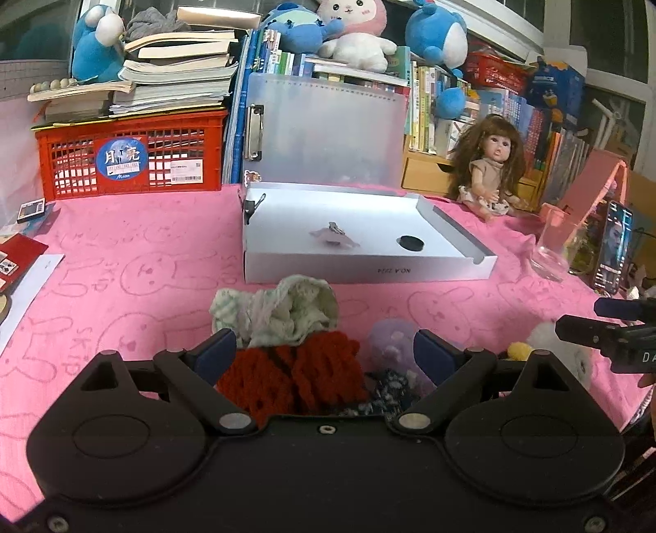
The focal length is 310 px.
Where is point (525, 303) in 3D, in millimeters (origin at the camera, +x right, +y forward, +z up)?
(246, 318, -56)

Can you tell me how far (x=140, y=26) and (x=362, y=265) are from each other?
54.5 centimetres

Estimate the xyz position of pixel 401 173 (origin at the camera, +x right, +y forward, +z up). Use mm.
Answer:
(154, 604, 176)

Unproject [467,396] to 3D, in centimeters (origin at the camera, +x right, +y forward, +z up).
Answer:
(3.7, 6.9, -3.7)

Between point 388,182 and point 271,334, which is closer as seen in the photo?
point 271,334

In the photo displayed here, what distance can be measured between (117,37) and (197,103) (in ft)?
0.740

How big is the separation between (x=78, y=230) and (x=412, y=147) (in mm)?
692

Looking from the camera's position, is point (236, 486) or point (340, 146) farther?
point (340, 146)

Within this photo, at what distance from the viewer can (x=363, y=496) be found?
3.9 cm

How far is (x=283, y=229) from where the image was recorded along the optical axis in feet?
1.262

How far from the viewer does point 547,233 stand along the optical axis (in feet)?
1.403

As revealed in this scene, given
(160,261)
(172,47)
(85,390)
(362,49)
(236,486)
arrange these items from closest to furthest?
(236,486)
(85,390)
(160,261)
(172,47)
(362,49)

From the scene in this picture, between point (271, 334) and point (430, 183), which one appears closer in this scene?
point (271, 334)

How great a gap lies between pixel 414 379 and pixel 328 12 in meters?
0.718

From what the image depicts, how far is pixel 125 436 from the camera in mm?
45

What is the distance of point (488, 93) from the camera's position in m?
0.646

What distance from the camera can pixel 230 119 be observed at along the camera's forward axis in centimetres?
47.9

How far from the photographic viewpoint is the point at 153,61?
0.363 m

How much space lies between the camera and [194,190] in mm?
495

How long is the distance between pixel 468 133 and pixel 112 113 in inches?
28.44

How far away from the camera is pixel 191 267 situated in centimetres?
29.2

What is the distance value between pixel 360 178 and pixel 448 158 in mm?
237

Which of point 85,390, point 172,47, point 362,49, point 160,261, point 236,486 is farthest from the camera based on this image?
point 362,49
